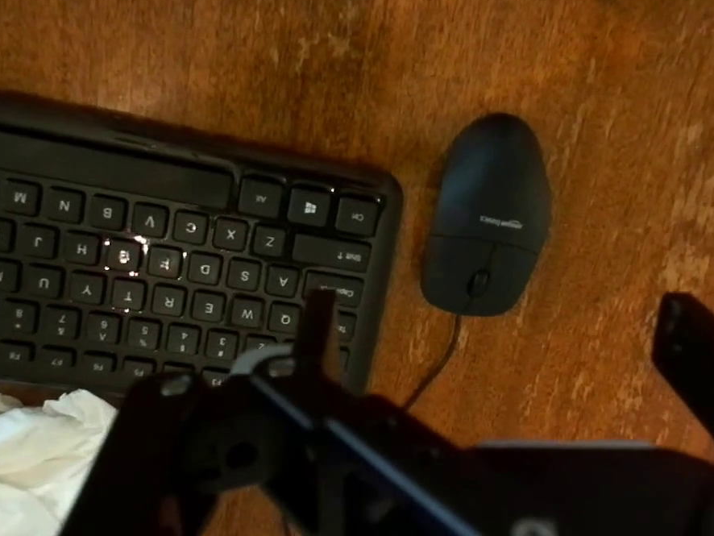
the mouse actual length (centimeters)	10.5
dist the long black keyboard near column 121, row 230 to the mouse near column 496, row 198 (centimeters)	17.9
required jaw opening for the mouse (centimeters)	6.0
the mouse camera distance (centimeters)	28.7
the long black keyboard depth (centimeters)	27.8
